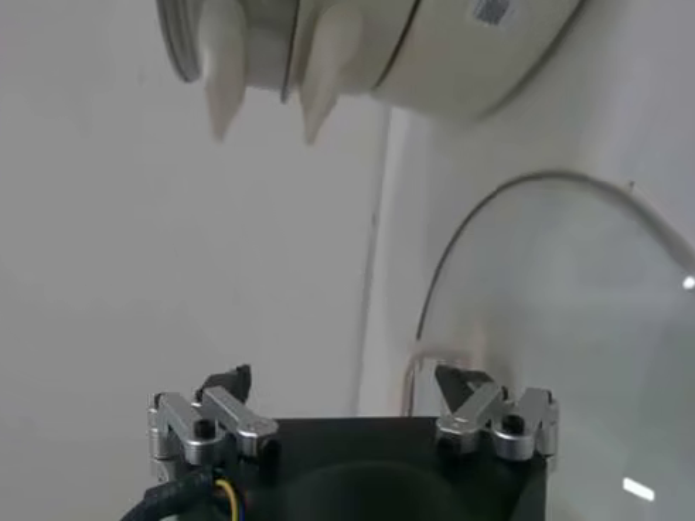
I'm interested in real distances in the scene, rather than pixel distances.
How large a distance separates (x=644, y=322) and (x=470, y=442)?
94 millimetres

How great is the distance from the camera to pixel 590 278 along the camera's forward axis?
0.741 feet

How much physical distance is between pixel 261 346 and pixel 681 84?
506mm

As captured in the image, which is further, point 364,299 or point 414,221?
point 364,299

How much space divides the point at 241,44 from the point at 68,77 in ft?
1.396

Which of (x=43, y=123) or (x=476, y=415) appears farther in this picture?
(x=43, y=123)

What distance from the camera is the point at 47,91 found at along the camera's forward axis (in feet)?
1.766

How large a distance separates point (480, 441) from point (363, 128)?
51.4 centimetres

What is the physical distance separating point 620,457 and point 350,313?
437 millimetres

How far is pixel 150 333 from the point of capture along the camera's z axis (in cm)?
56.8

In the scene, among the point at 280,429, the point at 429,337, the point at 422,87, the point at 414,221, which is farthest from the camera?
the point at 414,221

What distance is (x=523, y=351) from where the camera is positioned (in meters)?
0.271

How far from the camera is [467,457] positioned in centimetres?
15.5

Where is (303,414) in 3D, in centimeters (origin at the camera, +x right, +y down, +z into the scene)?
(-5.9, 20.2, 60.7)

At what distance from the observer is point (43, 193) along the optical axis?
0.540 m

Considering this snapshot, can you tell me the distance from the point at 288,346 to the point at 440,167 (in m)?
0.310

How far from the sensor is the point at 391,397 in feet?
1.585

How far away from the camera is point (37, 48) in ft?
1.749

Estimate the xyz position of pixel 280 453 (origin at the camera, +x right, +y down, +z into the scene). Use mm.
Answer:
(-23, 65, 154)

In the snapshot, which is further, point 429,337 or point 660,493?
point 429,337

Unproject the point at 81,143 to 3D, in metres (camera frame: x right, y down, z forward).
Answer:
(-0.326, -0.143, 0.548)

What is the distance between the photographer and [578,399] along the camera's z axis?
224mm

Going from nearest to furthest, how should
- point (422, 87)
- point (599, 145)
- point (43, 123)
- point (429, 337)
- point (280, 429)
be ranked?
point (280, 429)
point (599, 145)
point (422, 87)
point (429, 337)
point (43, 123)
